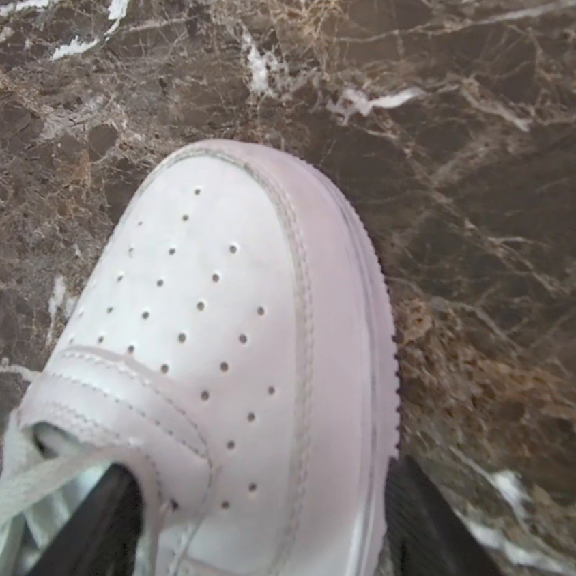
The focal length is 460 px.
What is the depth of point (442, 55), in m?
0.156
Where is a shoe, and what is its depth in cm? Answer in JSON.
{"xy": [217, 379], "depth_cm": 10.5}
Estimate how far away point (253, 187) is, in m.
0.118
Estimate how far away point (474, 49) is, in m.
0.152
